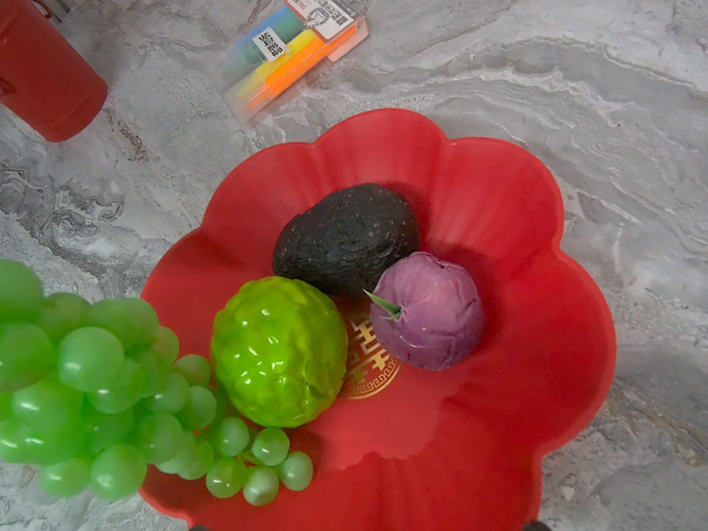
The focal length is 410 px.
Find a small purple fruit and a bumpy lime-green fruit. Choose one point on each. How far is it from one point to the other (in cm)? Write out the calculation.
Small purple fruit: pixel (424, 312), depth ≈ 19.8 cm
Bumpy lime-green fruit: pixel (277, 347), depth ≈ 19.6 cm
Difference in the image plane ≈ 7.2 cm
Depth difference = 19.8 - 19.6 = 0.2 cm
Straight-line distance = √(difference in the image plane² + depth difference²) = √(7.2² + 0.2²) = 7.2 cm
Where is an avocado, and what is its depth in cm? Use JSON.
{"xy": [338, 245], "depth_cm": 23.1}
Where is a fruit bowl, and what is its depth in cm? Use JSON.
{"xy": [429, 448], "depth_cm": 22.2}
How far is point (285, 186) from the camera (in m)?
0.277
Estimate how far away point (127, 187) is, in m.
0.396
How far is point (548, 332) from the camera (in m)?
0.196
